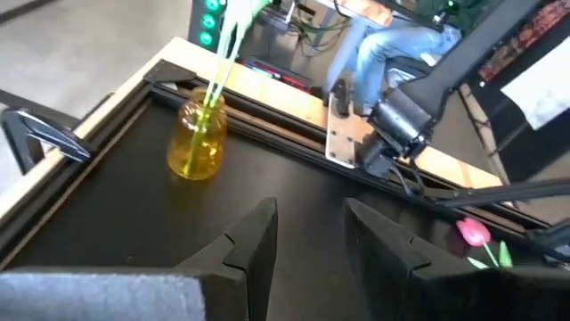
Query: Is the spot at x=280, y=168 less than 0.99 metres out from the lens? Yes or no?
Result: yes
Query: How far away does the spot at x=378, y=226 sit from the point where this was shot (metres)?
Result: I'd estimate 0.080 metres.
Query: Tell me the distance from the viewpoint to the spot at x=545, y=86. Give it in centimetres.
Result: Somewhere near 216.8 centimetres.
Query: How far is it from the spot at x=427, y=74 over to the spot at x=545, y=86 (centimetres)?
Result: It's about 255.7 centimetres.
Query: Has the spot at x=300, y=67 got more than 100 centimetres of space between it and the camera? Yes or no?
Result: yes
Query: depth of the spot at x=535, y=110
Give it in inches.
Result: Somewhere near 86.3 inches.
